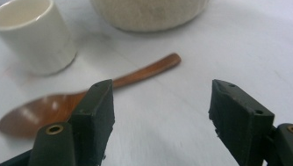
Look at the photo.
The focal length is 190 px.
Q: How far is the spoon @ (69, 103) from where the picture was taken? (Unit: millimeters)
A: Approximately 178 mm
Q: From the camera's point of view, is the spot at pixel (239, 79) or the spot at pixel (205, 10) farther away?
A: The spot at pixel (205, 10)
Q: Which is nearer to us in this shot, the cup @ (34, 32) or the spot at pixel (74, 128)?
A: The spot at pixel (74, 128)
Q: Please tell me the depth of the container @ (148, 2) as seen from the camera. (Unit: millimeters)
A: Approximately 194 mm
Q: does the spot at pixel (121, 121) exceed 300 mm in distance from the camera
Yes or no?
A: No
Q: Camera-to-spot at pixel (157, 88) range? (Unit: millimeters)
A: Approximately 192 mm
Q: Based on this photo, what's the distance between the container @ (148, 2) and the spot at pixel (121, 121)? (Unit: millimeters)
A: Approximately 122 mm
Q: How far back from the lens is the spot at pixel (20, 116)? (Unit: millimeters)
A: Approximately 170 mm
